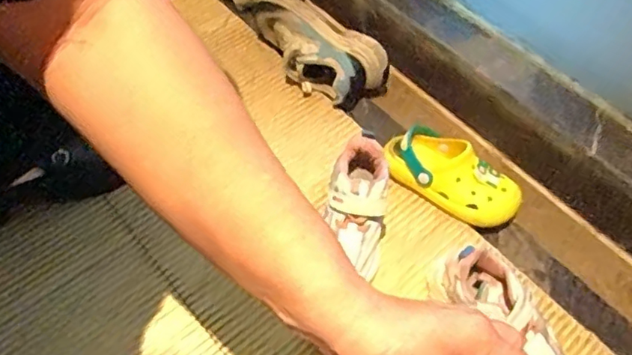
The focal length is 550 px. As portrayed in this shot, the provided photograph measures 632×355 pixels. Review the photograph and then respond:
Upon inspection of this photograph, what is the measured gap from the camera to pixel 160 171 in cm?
30.3

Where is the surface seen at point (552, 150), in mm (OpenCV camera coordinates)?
(288, -32, 676)

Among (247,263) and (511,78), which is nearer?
(247,263)

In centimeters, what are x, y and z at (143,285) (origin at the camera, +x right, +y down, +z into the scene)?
(-19.7, 12.3, 63.2)

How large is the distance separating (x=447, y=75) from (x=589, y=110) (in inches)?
7.20

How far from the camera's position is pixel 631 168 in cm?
61.3

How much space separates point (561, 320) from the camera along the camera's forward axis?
61.3 cm

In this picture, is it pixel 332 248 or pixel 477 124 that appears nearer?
pixel 332 248

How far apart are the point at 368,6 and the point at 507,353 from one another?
59.3 cm

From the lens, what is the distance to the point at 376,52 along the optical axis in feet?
2.443

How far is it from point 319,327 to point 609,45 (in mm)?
566

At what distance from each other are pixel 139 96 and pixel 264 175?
80mm

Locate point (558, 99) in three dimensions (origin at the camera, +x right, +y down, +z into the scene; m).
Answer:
(0.292, -0.093, 0.667)

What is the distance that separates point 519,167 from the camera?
2.411 ft

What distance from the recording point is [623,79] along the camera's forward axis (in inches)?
27.29

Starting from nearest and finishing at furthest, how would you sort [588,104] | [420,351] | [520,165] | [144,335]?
[420,351], [144,335], [588,104], [520,165]

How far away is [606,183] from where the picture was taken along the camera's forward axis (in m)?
0.634

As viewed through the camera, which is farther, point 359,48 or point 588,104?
point 359,48

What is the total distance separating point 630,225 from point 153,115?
57.5 cm

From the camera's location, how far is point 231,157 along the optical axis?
297 mm

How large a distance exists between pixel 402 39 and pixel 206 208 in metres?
0.547

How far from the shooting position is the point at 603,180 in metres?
0.636

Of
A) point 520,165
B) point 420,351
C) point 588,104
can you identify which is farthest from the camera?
point 520,165
